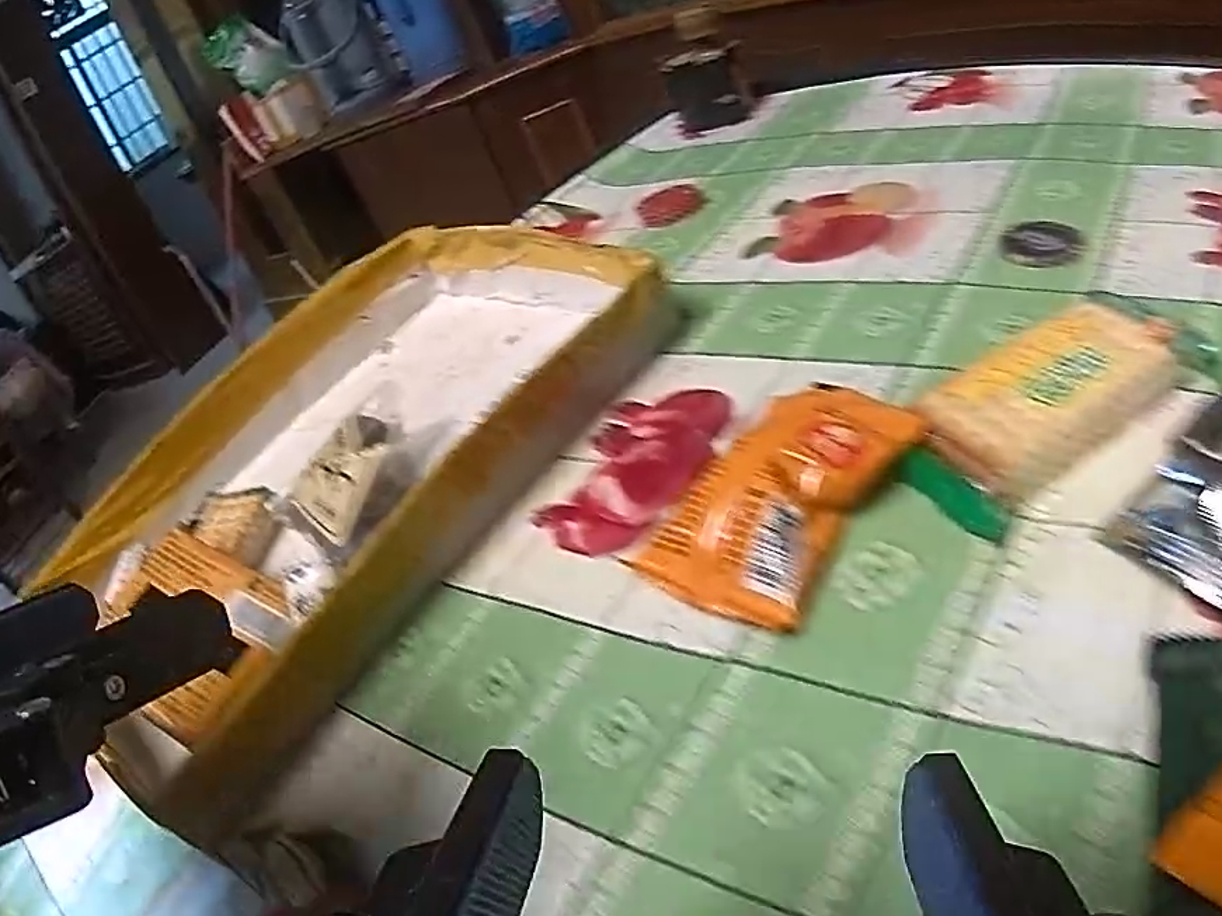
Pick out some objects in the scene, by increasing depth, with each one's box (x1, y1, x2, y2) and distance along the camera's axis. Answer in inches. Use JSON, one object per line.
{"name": "yellow cracker packet", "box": [916, 300, 1180, 506], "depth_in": 9.3}
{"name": "orange snack packet", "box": [627, 432, 843, 631], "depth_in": 9.5}
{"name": "orange snack packet", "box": [744, 384, 926, 511], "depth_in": 9.7}

